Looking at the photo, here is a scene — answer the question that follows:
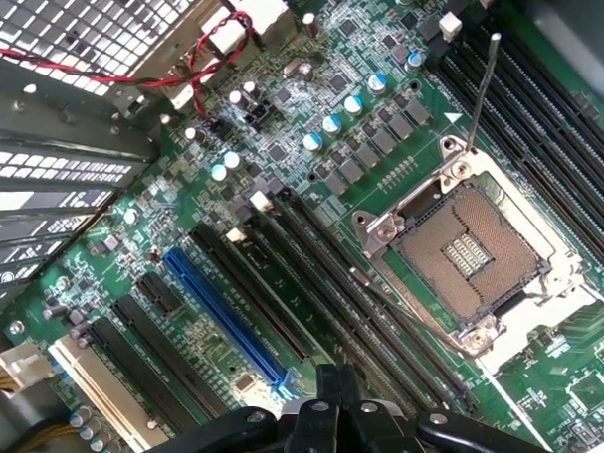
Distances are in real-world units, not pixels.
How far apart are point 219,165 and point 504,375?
181 millimetres

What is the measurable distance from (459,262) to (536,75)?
0.095m

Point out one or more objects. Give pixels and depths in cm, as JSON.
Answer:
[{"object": "empty processor socket", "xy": [474, 254], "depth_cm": 19.5}]

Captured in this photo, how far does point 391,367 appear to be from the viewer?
20.1 cm

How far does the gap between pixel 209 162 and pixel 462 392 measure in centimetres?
17.7

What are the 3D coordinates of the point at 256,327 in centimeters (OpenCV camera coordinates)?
(-2.5, 5.5, 21.4)

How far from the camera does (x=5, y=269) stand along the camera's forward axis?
0.195 meters

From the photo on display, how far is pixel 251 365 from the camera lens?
215 mm

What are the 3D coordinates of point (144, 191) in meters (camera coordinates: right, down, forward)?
(-0.086, -0.019, 0.215)

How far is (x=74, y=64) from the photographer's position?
0.146m

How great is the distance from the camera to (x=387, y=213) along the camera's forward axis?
19.3 cm

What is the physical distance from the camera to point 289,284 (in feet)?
0.647

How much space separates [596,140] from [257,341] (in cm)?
19.2

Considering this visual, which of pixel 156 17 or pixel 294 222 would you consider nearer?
pixel 156 17

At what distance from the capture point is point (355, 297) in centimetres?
19.9

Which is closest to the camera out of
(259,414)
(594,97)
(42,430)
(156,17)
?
(259,414)

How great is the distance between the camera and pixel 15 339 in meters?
0.232

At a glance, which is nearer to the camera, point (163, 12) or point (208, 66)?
point (163, 12)
